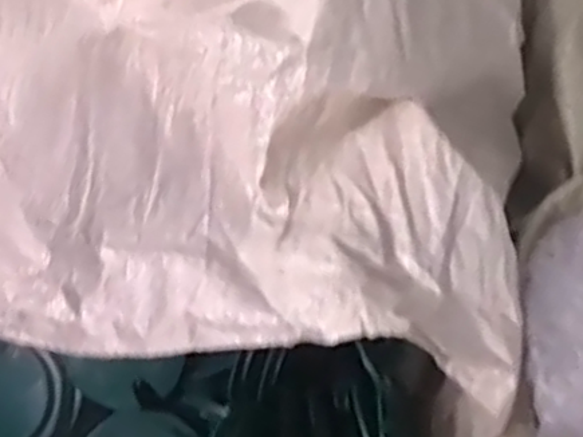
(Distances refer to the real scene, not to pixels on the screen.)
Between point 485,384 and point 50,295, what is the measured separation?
202 millimetres

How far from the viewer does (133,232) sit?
1.314 ft

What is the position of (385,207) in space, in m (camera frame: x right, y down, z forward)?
(0.042, -0.005, 0.401)

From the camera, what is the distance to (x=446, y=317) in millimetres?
377

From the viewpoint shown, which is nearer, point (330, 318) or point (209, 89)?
point (330, 318)

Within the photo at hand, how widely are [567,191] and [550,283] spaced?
0.205 feet

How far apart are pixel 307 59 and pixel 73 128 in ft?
0.382

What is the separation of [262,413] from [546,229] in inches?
6.95

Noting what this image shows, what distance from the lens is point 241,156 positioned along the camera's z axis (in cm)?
40.8

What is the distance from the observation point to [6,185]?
1.285 feet

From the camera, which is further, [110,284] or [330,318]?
[110,284]

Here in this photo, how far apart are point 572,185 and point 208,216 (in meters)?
0.191

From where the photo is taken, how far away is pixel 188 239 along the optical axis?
15.82 inches

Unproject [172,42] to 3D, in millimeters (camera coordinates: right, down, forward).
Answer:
(-58, -84, 396)

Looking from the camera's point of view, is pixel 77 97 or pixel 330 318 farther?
pixel 77 97

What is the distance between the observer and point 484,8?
467 millimetres

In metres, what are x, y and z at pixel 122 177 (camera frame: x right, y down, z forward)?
(-0.084, -0.020, 0.401)

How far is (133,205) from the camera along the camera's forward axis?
40.2 centimetres

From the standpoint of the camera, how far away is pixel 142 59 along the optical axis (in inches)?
15.79

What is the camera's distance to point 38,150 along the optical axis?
0.392m

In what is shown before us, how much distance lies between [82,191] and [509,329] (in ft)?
0.684
